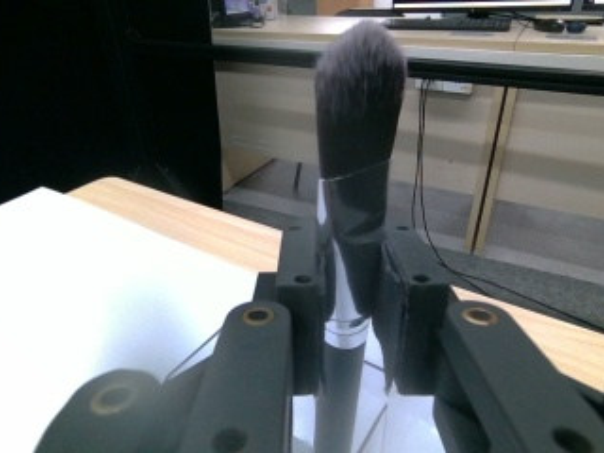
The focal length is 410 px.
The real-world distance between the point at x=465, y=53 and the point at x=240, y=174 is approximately 135.8 centimetres.
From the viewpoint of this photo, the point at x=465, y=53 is 88.9 centimetres away.
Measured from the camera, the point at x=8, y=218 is 52.1 centimetres away.
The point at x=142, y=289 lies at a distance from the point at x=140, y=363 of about 9.0 centimetres.
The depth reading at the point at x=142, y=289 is 39.1 centimetres.
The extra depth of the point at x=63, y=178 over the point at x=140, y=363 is 95.5 centimetres.
